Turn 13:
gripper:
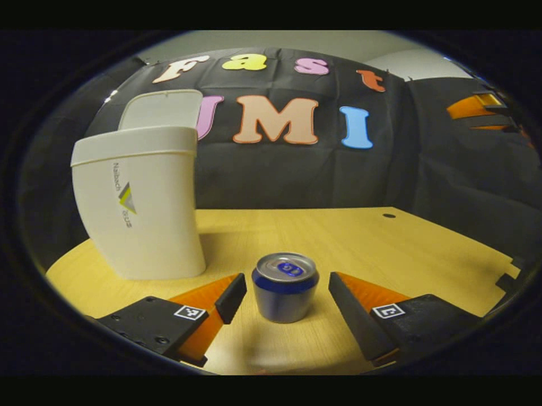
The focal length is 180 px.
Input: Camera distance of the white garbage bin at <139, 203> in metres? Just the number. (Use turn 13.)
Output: 0.205
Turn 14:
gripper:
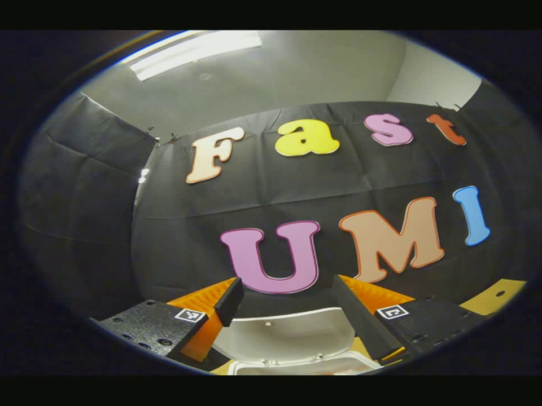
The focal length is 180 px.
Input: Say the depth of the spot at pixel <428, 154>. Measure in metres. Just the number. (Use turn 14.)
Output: 0.440
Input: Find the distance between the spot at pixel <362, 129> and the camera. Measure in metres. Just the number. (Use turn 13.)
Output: 0.663
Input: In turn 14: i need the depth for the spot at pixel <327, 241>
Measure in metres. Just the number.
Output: 0.470
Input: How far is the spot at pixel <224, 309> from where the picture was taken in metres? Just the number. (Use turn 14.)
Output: 0.097
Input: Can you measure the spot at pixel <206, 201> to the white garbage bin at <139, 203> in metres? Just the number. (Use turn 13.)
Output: 0.550
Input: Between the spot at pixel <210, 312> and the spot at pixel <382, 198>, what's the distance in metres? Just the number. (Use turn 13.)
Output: 0.908
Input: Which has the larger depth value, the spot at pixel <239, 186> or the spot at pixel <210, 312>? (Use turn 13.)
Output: spot at pixel <239, 186>
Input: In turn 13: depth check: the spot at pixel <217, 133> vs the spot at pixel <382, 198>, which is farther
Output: spot at pixel <382, 198>
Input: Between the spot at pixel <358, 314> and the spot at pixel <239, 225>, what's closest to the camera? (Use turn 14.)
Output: spot at pixel <358, 314>
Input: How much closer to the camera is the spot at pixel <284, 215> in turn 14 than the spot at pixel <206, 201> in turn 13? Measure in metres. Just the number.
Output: 0.227
